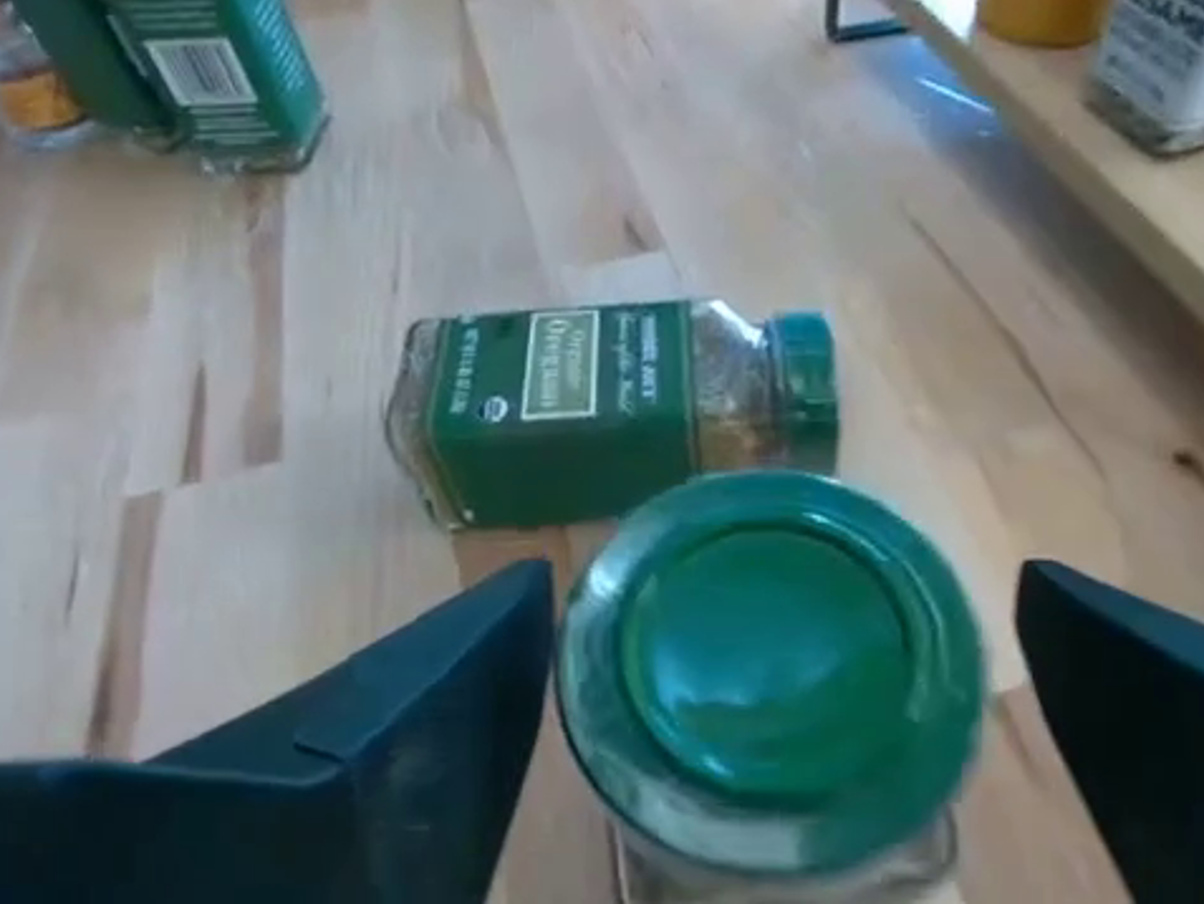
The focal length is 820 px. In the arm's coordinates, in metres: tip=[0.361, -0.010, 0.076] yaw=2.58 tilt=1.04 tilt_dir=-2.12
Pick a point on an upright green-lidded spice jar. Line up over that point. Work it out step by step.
Upright green-lidded spice jar: at (771, 657)
Spot straight below the gripper: (793, 593)
Gap right in the picture ~ -0.004 m
Gap up in the picture ~ -0.017 m
Picture right, in the arm's axes = (cos(yaw), sin(yaw)) = (cos(2.58), sin(2.58)) = (-0.846, 0.533)
Picture up, in the arm's axes = (-sin(yaw), cos(yaw)) = (-0.533, -0.846)
Move = gap right * picture right + gap up * picture up = -0.004 * (-0.846, 0.533) + (-0.017) * (-0.533, -0.846) = (0.012, 0.012) m
New position = tip + move = (0.361, -0.010) + (0.012, 0.012) = (0.373, 0.002) m
Length of the move = sqrt(0.012**2 + 0.012**2) = 0.017 m
Lined up already (within 0.02 m)? 0.017 < 0.02, so yes
